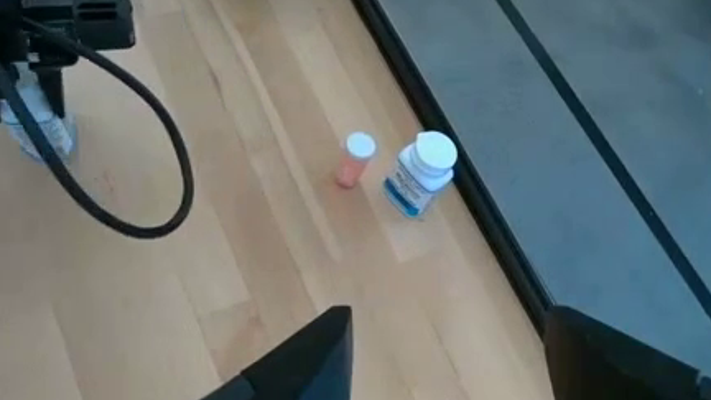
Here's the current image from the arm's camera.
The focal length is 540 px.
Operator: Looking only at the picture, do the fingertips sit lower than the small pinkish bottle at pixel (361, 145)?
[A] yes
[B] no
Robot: [A]
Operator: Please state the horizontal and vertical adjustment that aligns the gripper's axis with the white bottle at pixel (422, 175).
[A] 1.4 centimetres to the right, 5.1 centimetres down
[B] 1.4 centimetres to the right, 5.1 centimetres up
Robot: [A]
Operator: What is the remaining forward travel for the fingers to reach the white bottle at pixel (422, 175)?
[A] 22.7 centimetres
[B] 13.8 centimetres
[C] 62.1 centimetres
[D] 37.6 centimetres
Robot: [D]
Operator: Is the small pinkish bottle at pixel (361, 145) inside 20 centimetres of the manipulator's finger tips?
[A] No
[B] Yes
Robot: [A]
